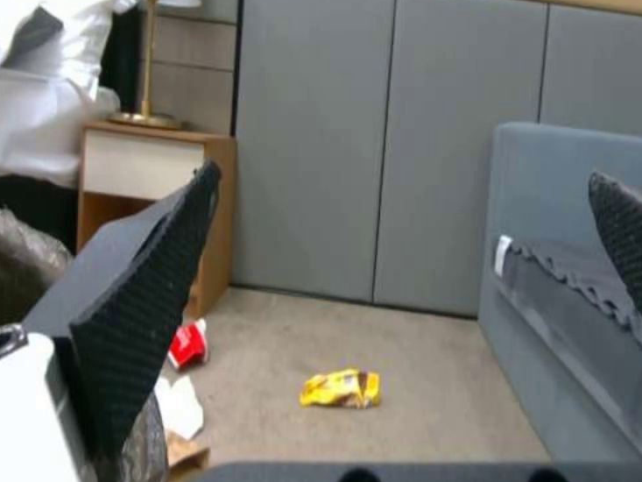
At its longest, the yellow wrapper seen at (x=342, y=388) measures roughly 18 cm.
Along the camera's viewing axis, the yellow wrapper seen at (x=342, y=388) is 99 cm out.
